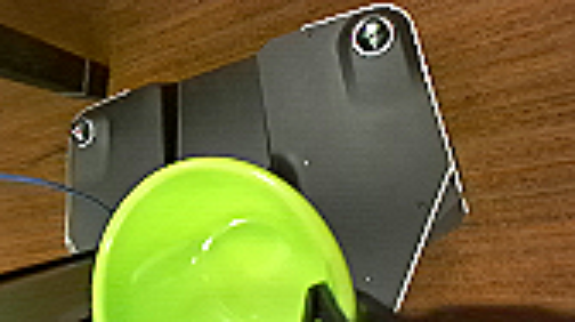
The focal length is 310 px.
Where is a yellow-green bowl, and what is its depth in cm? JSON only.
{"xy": [213, 248], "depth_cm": 16.7}
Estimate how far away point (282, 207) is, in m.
0.136
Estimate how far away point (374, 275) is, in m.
0.367
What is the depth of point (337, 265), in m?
0.116
